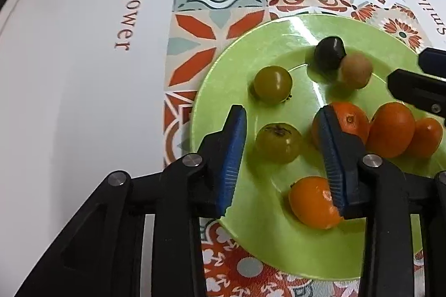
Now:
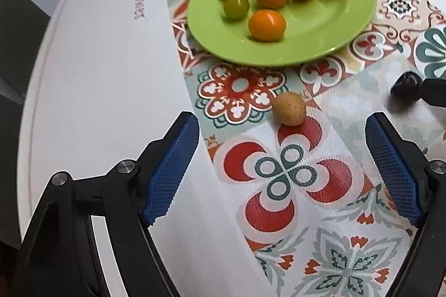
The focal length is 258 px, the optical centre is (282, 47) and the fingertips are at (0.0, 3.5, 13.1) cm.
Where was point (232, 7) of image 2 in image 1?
[268, 138]
